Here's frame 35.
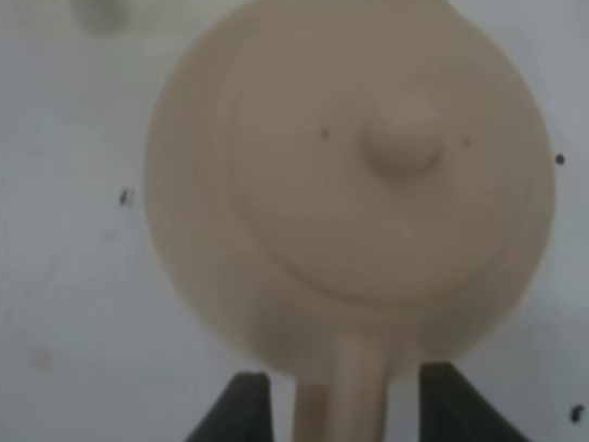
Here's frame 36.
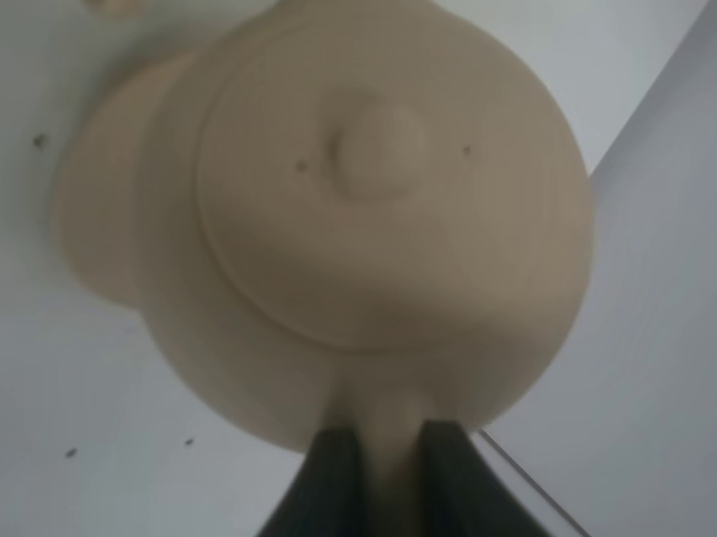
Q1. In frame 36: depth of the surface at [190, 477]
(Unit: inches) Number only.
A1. 14.8

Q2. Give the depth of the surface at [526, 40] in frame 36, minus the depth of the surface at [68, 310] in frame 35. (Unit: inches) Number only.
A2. 6.7

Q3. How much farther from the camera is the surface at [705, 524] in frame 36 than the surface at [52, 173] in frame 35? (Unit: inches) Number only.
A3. 9.0

